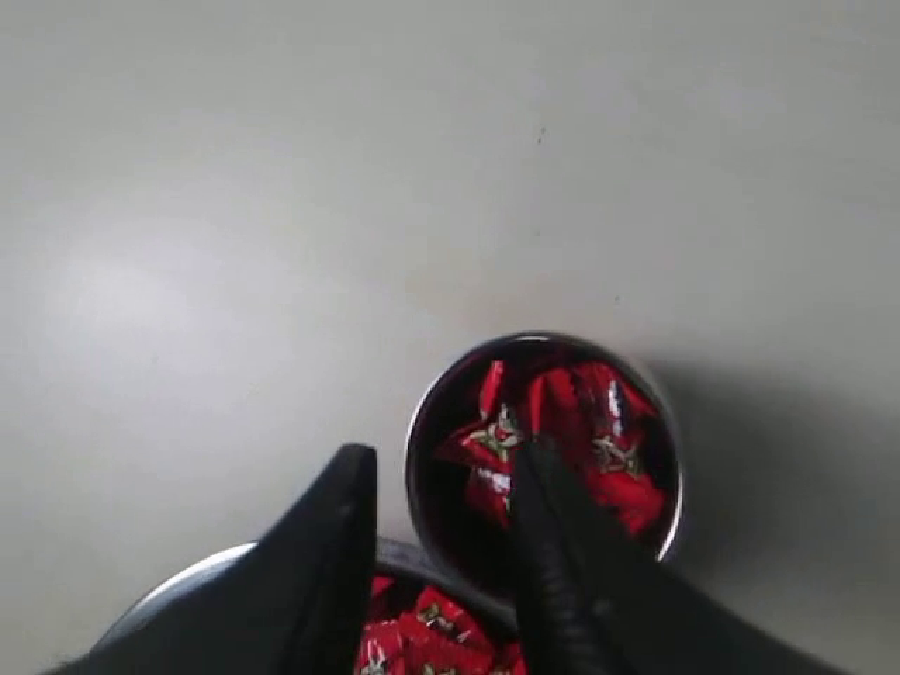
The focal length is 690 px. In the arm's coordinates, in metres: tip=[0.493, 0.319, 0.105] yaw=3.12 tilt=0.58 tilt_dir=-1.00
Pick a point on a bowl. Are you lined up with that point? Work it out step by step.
Bowl: at (460, 540)
Spot straight below the gripper: (512, 463)
Error right in the picture ~ -0.015 m
Error up in the picture ~ -0.020 m
Picture right, in the arm's axes = (cos(yaw), sin(yaw)) = (cos(3.12), sin(3.12)) = (-1.000, 0.022)
Picture up, in the arm's axes = (-sin(yaw), cos(yaw)) = (-0.022, -1.000)
Move = error right * picture right + error up * picture up = -0.015 * (-1.000, 0.022) + (-0.020) * (-0.022, -1.000) = (0.015, 0.020) m
Goal = tip + move = (0.493, 0.319) + (0.015, 0.020) = (0.508, 0.339) m
Distance to move = sqrt(0.015**2 + 0.020**2) = 0.025 m
Lined up (within 0.02 m)? 0.025 >= 0.02, so no
